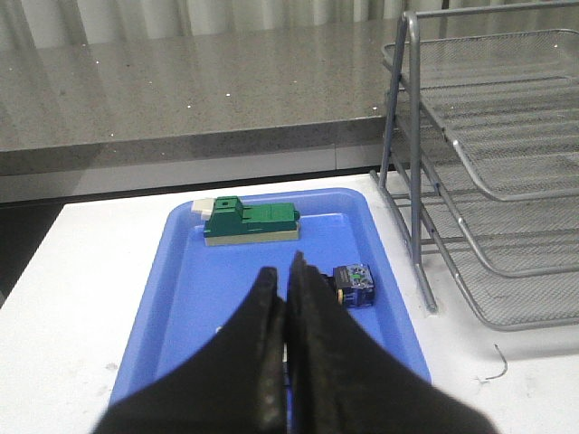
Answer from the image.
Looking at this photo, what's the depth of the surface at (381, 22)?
About 1120 millimetres
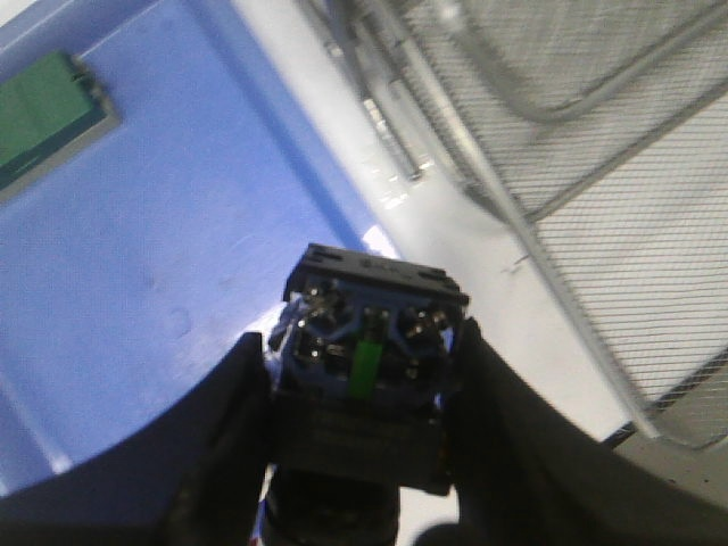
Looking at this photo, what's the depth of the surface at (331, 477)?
About 113 millimetres
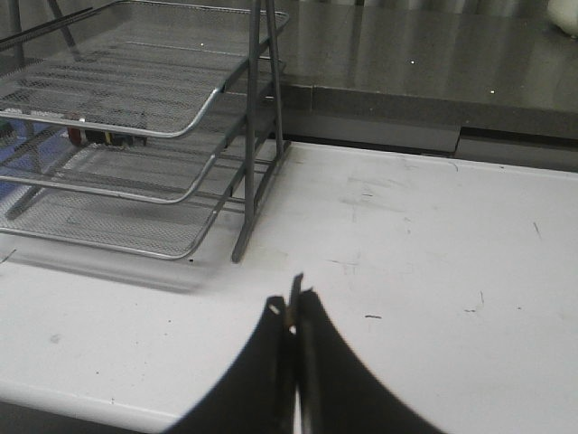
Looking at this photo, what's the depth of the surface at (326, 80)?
About 677 millimetres
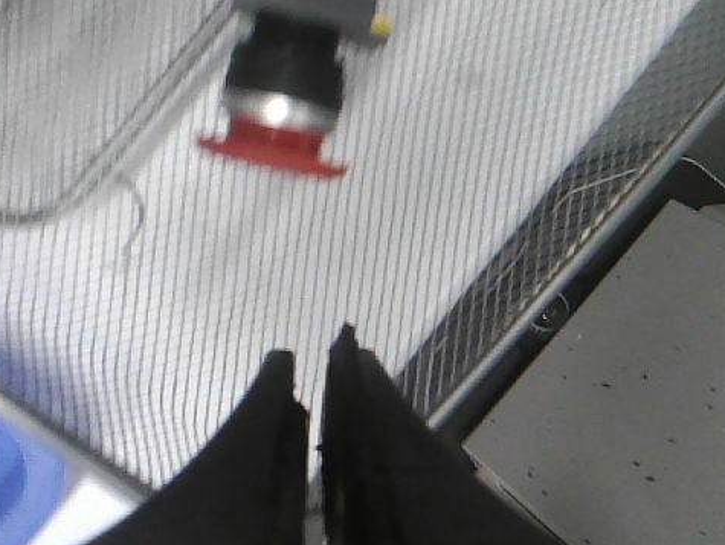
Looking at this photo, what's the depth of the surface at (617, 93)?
About 287 millimetres
